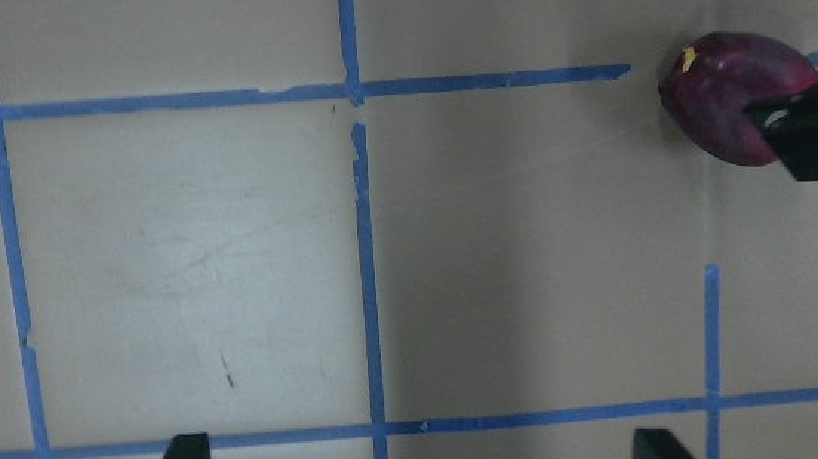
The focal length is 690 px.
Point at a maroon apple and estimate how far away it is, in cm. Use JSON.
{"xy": [726, 70], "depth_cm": 40.9}
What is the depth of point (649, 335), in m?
0.49
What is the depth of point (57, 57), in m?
0.45
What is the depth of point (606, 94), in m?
0.46
